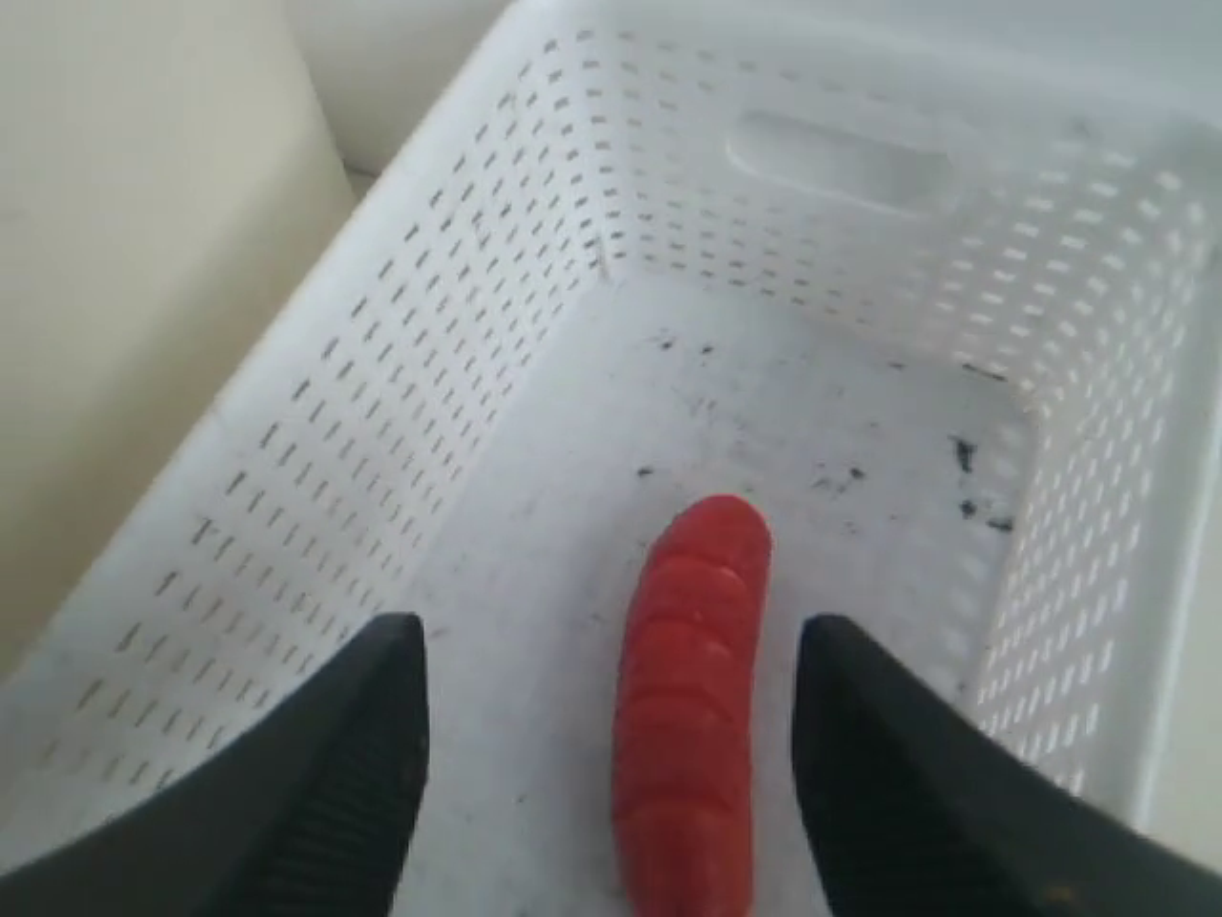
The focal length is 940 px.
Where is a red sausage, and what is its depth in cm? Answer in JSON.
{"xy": [692, 669], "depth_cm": 18.7}
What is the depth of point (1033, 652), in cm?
17.4
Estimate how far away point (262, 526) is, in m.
0.17
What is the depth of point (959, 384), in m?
0.24
